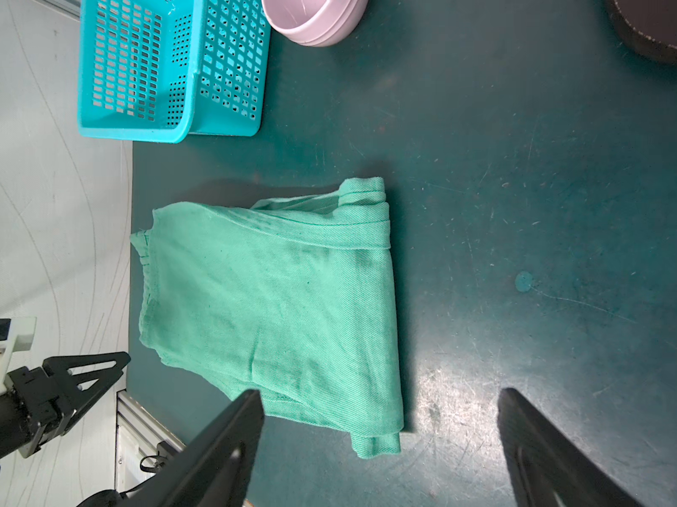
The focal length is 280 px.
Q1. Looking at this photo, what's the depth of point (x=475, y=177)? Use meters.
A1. about 0.229 meters

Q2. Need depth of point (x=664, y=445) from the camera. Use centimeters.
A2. about 16.1 centimeters

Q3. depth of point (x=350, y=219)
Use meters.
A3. about 0.269 meters

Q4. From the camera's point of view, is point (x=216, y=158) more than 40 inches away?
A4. no

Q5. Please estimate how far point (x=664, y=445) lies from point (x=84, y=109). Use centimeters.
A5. about 76.4 centimeters

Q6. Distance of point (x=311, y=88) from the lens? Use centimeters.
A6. about 34.0 centimeters

